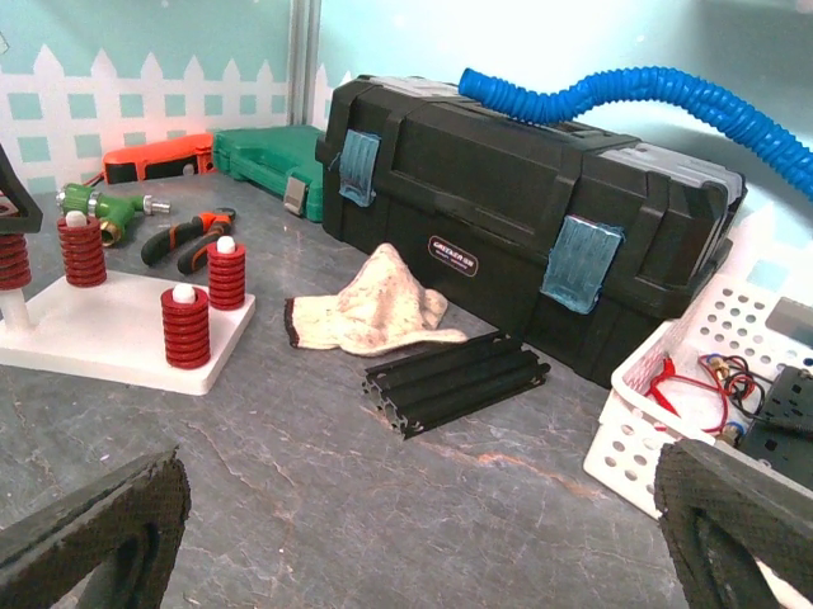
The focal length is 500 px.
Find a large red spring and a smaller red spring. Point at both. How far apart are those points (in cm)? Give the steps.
Large red spring: pixel (18, 254), depth ~ 31.0 cm
Smaller red spring: pixel (184, 322), depth ~ 32.4 cm
Gap in the image plane ~ 11.0 cm
Depth gap = 32.4 - 31.0 = 1.4 cm
Total distance = sqrt(gap in the image plane**2 + depth gap**2) = sqrt(11.0**2 + 1.4**2) = 11.1 cm
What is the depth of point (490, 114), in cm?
46.6
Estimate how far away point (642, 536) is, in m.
0.304
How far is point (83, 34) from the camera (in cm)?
57.3
